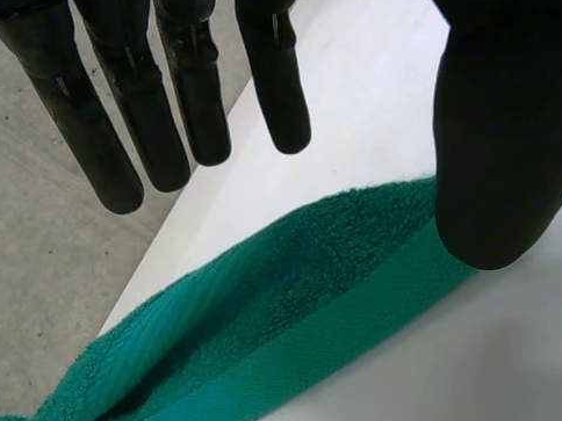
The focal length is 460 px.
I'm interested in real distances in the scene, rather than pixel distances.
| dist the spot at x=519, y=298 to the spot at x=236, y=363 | 9.8 centimeters |
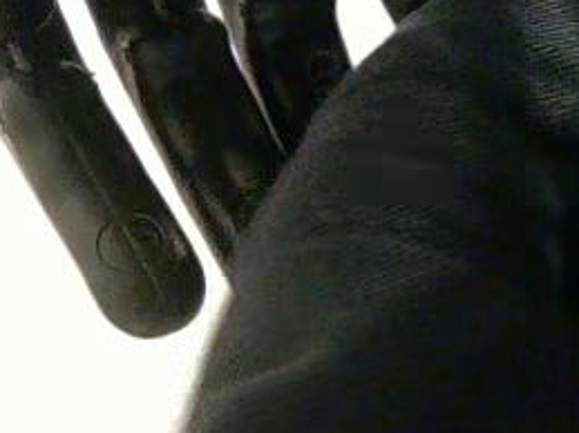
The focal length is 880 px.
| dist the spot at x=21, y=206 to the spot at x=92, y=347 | 12.8 centimeters |
